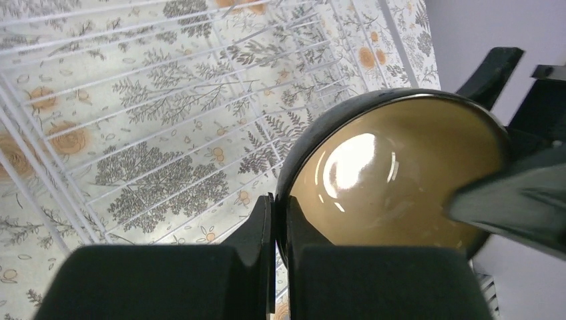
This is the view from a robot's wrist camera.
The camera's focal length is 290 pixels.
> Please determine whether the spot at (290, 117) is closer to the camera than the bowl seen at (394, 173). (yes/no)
No
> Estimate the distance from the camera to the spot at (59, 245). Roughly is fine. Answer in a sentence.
Seen from the camera, the spot at (59, 245) lies at a depth of 242 mm.
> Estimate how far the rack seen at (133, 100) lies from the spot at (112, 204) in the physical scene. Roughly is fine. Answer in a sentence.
The real-world distance between the spot at (112, 204) and the rack seen at (133, 100) is approximately 105 mm.
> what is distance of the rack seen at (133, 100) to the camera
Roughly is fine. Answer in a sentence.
Seen from the camera, the rack seen at (133, 100) lies at a depth of 288 mm.
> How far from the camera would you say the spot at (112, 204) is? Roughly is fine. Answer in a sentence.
From where the picture was taken, the spot at (112, 204) is about 267 mm away.
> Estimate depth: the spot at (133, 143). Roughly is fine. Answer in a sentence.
The spot at (133, 143) appears at a camera distance of 282 mm.
